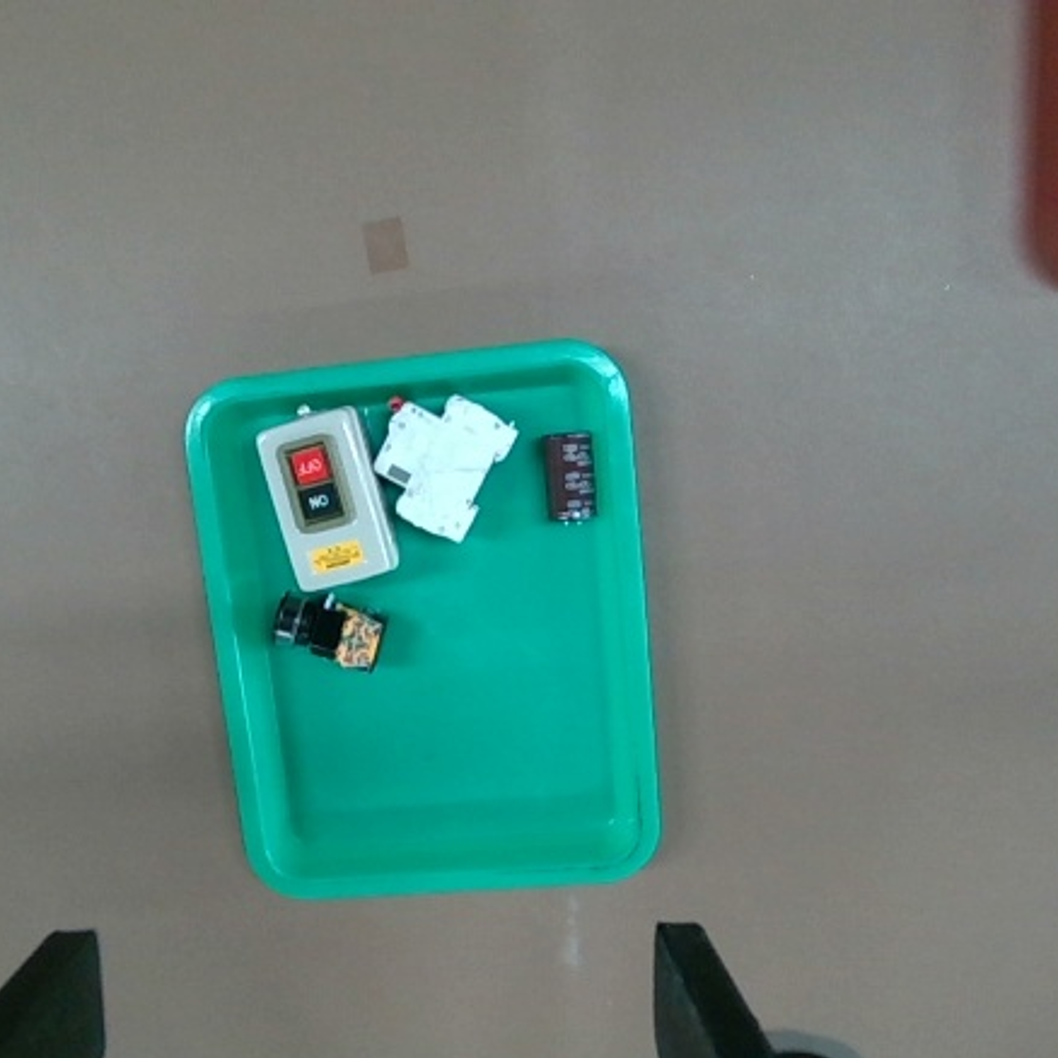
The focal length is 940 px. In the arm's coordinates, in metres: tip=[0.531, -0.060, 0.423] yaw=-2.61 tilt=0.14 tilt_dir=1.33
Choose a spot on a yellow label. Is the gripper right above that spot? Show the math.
Yellow label: pixel (346, 554)
Where the gripper would land: (495, 558)
Error right in the image ≈ -0.084 m
Error up in the image ≈ 0.011 m
Image right, in the arm's axes = (cos(yaw), sin(yaw)) = (cos(-2.61), sin(-2.61)) = (-0.862, -0.507)
Image up, in the arm's axes = (-sin(yaw), cos(yaw)) = (0.507, -0.862)
Move = error right × image right + error up × image up = -0.084 × (-0.862, -0.507) + 0.011 × (0.507, -0.862) = (0.078, 0.033) m
Target = tip + move = (0.531, -0.060) + (0.078, 0.033) = (0.609, -0.027) m
Distance to move = √(0.078² + 0.033²) = 0.085 m
Lined up (within 0.02 m)? 0.085 ≥ 0.02, so no
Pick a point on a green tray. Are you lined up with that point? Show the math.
Green tray: pixel (486, 762)
Where the gripper would land: (495, 558)
Error right in the image ≈ -0.007 m
Error up in the image ≈ -0.133 m
Image right, in the arm's axes = (cos(yaw), sin(yaw)) = (cos(-2.61), sin(-2.61)) = (-0.862, -0.507)
Image up, in the arm's axes = (-sin(yaw), cos(yaw)) = (0.507, -0.862)
Move = error right × image right + error up × image up = -0.007 × (-0.862, -0.507) + (-0.133) × (0.507, -0.862) = (-0.061, 0.118) m
Target = tip + move = (0.531, -0.060) + (-0.061, 0.118) = (0.470, 0.058) m
Distance to move = √((-0.061)² + 0.118²) = 0.133 m
Lined up (within 0.02 m)? 0.133 ≥ 0.02, so no
